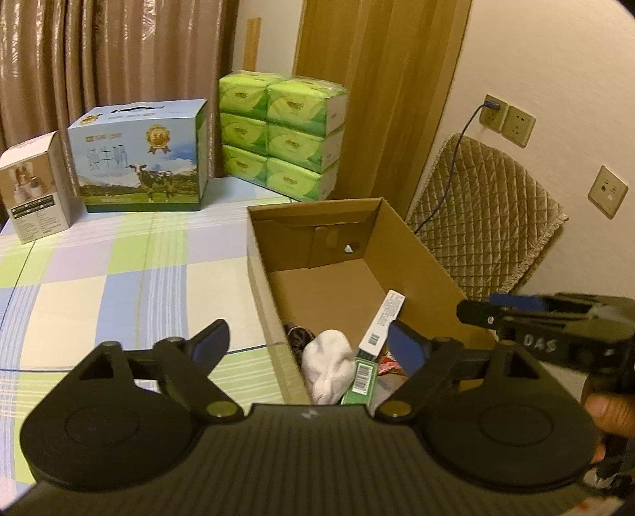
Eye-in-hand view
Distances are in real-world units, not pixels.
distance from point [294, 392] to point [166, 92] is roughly 1.41 m
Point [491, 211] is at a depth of 0.67 m.
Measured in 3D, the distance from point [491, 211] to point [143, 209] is 0.83 m.
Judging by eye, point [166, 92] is 1.13 m from the camera.
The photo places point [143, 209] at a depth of 0.55 m.
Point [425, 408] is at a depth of 0.06 m.
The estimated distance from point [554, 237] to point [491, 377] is 0.75 m.
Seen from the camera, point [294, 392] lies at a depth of 0.25 m.
